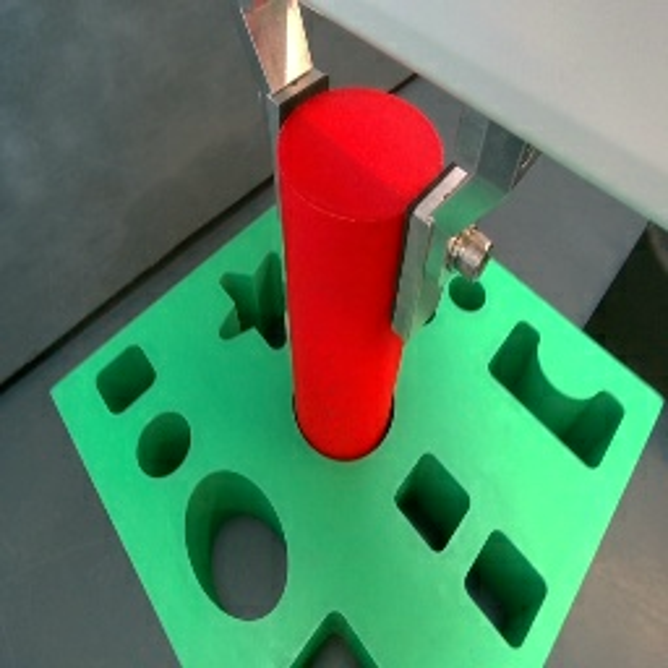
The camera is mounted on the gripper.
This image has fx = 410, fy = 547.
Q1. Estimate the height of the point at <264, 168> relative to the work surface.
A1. 0.7 inches

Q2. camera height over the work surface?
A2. 9.2 inches

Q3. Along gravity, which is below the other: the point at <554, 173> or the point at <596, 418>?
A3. the point at <554, 173>

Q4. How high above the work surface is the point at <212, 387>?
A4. 1.9 inches

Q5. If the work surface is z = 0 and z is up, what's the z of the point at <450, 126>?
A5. 0.0 inches

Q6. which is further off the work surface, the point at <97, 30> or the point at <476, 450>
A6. the point at <97, 30>

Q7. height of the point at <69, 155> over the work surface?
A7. 2.6 inches

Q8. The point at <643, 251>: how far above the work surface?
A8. 2.4 inches

